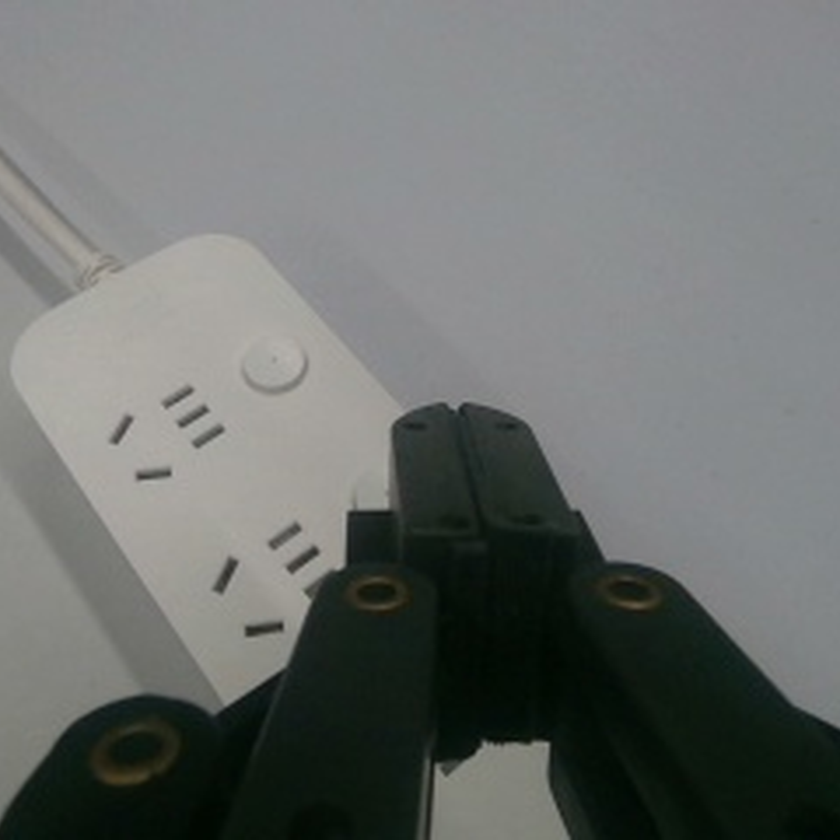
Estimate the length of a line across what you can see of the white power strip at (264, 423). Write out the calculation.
Actual size ≈ 6.5 cm
Edges: (111, 526), (358, 361)
Size in the image = √((358 - 111)² + (526 - 361)²) = 297 px
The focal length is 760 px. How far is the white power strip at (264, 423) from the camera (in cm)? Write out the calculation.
Depth = focal length · actual size / size in the image = 760 · 6.5 / 297 = 16.6 cm
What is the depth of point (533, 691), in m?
0.076
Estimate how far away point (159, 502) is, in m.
0.160
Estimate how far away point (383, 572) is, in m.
0.073
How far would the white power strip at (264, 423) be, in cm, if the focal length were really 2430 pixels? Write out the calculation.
Depth = focal length · actual size / size in the image = 2430 · 6.5 / 297 = 53.2 cm
